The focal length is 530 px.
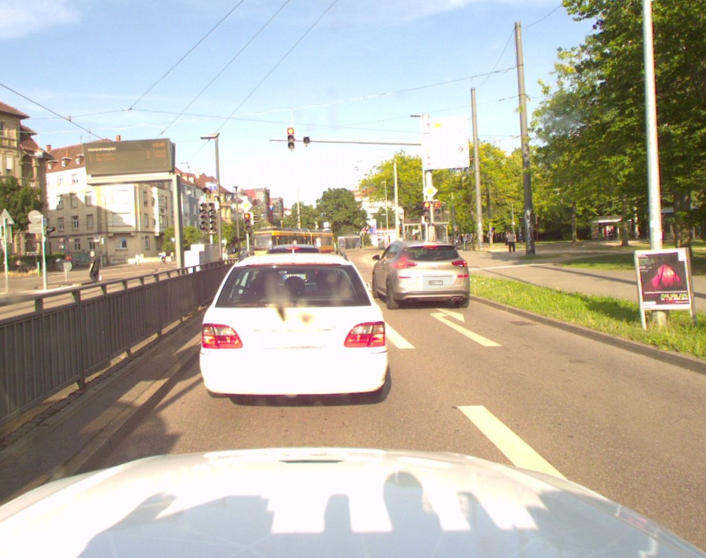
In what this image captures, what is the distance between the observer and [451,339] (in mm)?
8844

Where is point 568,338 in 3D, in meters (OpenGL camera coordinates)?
(3.29, -0.89, -8.84)

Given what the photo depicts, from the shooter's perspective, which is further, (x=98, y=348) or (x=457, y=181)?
(x=457, y=181)

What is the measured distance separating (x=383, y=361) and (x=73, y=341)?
114 inches

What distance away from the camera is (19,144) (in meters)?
49.1

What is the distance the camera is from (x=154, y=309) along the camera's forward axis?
752cm

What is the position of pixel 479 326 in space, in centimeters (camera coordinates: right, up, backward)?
(223, -83, -1013)

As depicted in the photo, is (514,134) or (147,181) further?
(514,134)

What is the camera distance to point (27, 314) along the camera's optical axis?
384 centimetres

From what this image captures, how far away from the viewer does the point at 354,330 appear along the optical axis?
462 cm

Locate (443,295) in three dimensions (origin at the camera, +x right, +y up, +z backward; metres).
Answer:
(1.91, -0.35, -12.29)

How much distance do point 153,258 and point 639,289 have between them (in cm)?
7130

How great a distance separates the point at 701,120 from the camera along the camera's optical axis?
667 inches

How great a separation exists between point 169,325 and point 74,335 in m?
3.69

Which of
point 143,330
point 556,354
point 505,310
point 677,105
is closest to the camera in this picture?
point 143,330

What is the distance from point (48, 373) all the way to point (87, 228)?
256 feet

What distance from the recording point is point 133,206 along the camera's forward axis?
73.2m

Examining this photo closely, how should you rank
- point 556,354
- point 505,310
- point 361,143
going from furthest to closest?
point 361,143 > point 505,310 > point 556,354

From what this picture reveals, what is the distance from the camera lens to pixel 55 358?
175 inches

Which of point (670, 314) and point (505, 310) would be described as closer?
point (670, 314)

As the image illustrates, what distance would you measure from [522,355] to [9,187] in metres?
45.1

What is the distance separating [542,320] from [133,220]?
72.8m

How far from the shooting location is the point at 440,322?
34.8 ft
